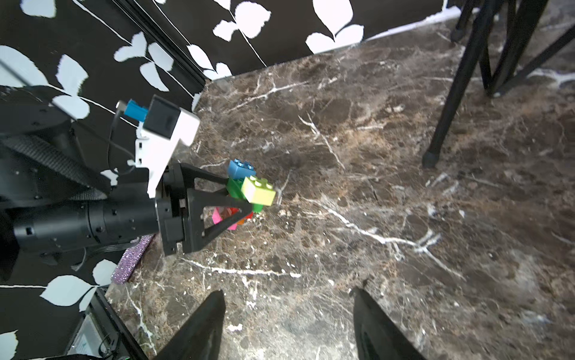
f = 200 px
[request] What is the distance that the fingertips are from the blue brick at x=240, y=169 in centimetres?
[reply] 22.0 centimeters
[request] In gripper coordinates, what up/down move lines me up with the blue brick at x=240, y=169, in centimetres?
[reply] 2.4 centimeters down
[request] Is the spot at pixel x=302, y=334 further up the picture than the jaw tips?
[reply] no
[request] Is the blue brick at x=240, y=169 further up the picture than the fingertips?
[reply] yes
